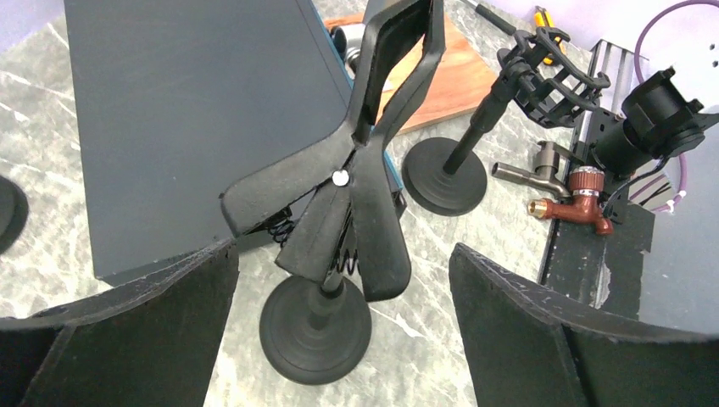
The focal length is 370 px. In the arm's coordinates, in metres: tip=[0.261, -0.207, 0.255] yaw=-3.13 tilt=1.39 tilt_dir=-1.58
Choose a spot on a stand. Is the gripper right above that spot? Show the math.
Stand: pixel (315, 320)
Where the gripper would land: (317, 338)
Error right in the picture ≈ -0.003 m
Error up in the picture ≈ 0.015 m
Picture right, in the arm's axes = (cos(yaw), sin(yaw)) = (cos(-3.13), sin(-3.13)) = (-1.000, -0.012)
Picture up, in the arm's axes = (-sin(yaw), cos(yaw)) = (0.012, -1.000)
Move = error right × picture right + error up × picture up = -0.003 × (-1.000, -0.012) + 0.015 × (0.012, -1.000) = (0.003, -0.015) m
Target = tip + move = (0.261, -0.207) + (0.003, -0.015) = (0.264, -0.222) m
Distance to move = √(0.003² + (-0.015)²) = 0.015 m
Lined up (within 0.02 m)? 0.015 < 0.02, so yes
